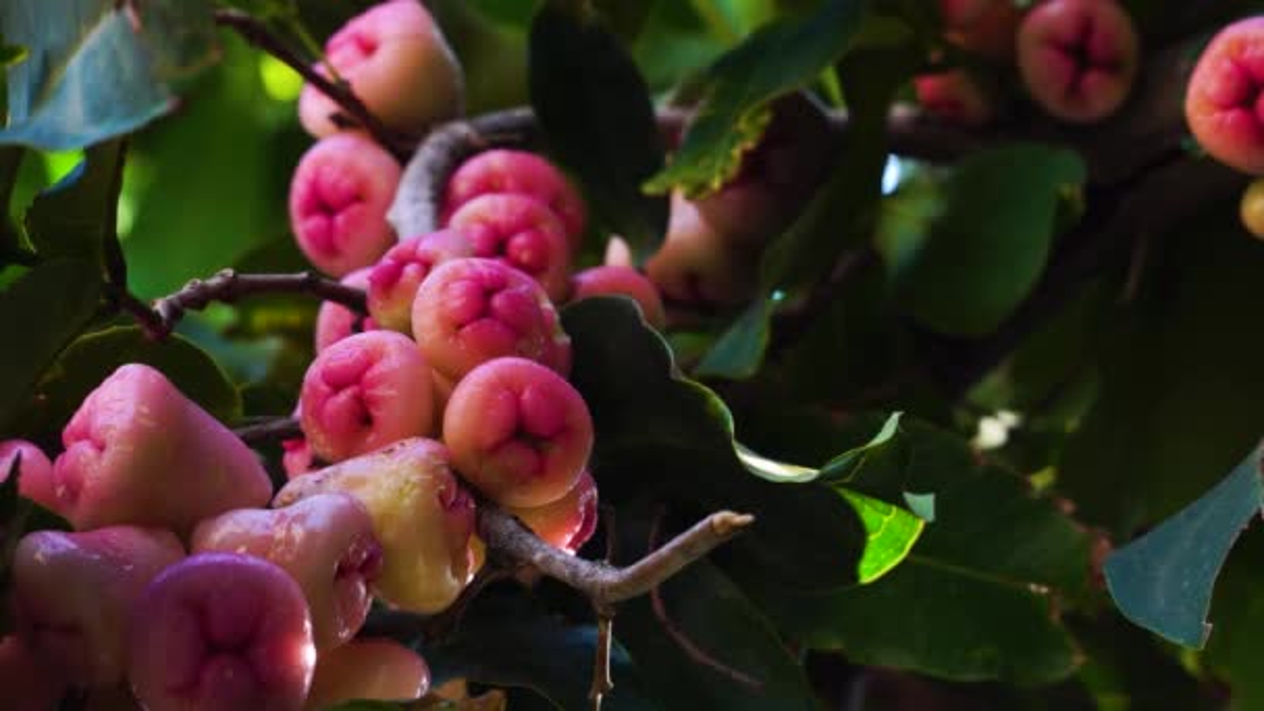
estimated depth of the red fruit at (150, 458) ... 67.8 cm
sensor-to-tree branch at (233, 292) distance ... 75.0 cm
depth of the glossy green leaf at (119, 354) ... 76.4 cm
depth to pixel (225, 456) ... 69.3 cm
Euclidean the red fruit at (150, 458)–the tree branch at (233, 292) ... 8.4 cm
depth to pixel (1042, 217) ... 94.3 cm
camera-to-pixel (776, 148) distance ... 96.7 cm
